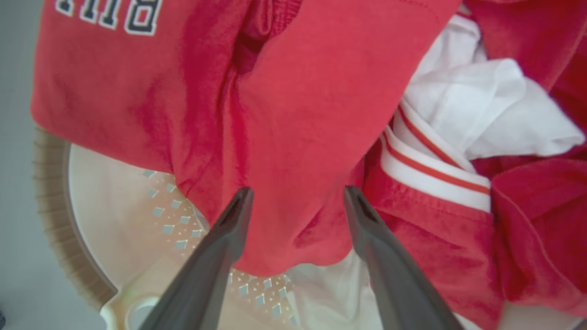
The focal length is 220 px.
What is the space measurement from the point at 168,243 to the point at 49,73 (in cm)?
11.0

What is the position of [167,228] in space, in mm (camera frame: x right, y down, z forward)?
(-90, 37, 155)

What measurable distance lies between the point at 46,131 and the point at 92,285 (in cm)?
7.9

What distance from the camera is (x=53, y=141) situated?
10.1 cm

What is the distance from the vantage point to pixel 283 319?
0.498ft

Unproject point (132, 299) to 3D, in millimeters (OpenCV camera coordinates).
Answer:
(-86, 66, 114)

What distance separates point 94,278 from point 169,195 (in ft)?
0.23

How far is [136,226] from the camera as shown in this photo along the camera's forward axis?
13.9 cm

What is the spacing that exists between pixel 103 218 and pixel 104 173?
0.03 m

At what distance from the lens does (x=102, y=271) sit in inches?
4.47

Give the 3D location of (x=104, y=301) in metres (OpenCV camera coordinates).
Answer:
(-0.096, 0.064, 0.107)

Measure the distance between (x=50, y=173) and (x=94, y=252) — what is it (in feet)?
0.15

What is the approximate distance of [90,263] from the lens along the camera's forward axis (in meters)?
0.11

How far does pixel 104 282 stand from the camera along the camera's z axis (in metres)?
0.11

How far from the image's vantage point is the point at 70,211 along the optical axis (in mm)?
111

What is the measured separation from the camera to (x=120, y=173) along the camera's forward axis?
5.35 inches

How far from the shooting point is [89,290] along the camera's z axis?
10.6cm
